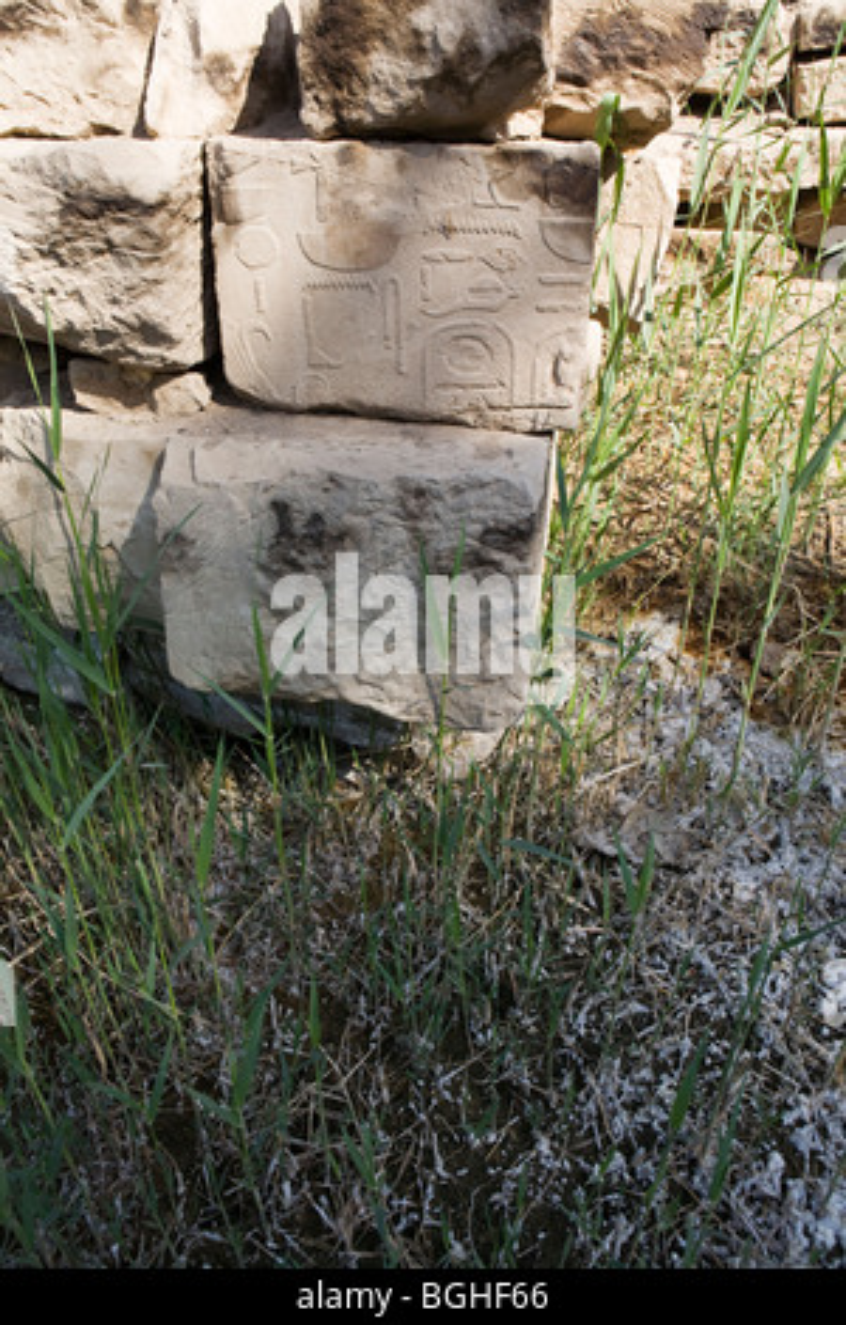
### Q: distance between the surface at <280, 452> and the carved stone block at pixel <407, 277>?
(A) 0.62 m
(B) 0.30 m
B

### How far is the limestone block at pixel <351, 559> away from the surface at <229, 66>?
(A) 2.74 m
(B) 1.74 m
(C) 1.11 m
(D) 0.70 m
D

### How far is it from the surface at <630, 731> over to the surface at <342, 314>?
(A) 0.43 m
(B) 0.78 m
B

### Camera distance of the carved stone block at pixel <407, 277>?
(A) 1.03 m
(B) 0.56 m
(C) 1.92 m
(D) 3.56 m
C

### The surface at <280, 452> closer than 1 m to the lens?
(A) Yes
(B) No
B

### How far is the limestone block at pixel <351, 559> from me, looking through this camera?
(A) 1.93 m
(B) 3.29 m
A

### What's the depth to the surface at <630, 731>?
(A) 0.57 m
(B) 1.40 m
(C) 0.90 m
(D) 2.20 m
D

